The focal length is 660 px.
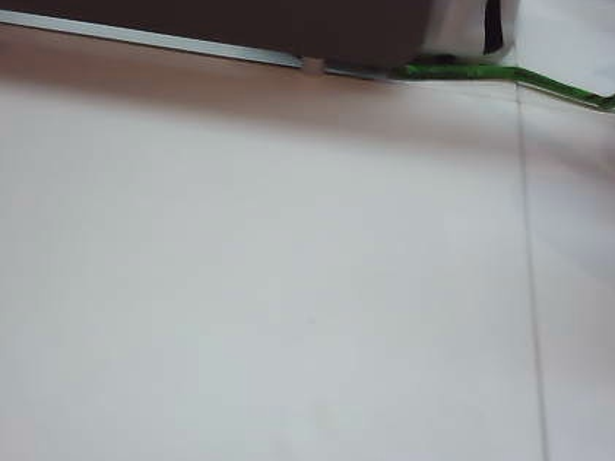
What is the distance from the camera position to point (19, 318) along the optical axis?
0.416 m

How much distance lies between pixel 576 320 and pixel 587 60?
1.237 feet

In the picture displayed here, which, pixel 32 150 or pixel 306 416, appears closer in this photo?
pixel 306 416

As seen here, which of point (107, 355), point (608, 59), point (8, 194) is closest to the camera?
point (107, 355)

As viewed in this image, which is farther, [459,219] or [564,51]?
[564,51]

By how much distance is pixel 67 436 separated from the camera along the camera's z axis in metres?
0.359

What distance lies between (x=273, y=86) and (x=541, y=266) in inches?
11.79

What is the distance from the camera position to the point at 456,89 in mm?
660

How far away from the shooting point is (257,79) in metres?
0.646

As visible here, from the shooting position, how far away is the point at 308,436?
0.373 metres

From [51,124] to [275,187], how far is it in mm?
206

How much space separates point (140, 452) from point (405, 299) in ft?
0.656

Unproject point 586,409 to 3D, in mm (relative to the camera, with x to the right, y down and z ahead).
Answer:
(166, 107, 403)

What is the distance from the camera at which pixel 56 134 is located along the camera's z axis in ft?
1.831

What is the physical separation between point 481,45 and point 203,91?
0.279m

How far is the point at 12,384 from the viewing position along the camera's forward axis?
0.380 metres

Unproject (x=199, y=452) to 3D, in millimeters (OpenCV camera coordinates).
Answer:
(-59, 123, 360)

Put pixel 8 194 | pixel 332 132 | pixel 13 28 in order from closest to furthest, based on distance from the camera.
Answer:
pixel 8 194, pixel 332 132, pixel 13 28

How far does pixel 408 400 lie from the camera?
1.301 feet

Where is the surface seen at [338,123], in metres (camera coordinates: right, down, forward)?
(0.027, -0.097, 0.604)

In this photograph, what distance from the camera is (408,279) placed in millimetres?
469

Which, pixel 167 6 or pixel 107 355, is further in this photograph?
pixel 167 6

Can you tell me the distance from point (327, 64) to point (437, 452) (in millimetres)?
421
